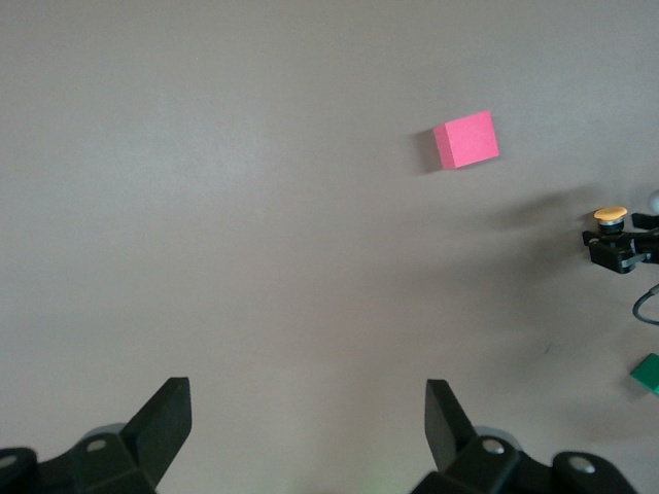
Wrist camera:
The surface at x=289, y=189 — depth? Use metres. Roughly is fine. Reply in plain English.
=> The surface at x=289, y=189 appears at a camera distance of 0.58 meters.
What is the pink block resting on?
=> A plain grey surface
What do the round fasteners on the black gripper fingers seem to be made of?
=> Metal
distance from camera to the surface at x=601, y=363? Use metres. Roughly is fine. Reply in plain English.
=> The camera is separated from the surface at x=601, y=363 by 0.63 meters.
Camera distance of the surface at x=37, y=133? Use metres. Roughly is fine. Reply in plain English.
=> The image puts the surface at x=37, y=133 at a depth of 0.56 meters.
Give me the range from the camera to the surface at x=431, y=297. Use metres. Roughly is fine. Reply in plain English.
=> In this image, the depth of the surface at x=431, y=297 is roughly 0.61 meters.
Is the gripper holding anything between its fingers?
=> No, it's empty
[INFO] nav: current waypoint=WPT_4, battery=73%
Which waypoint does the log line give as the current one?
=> The current waypoint is WPT_4.
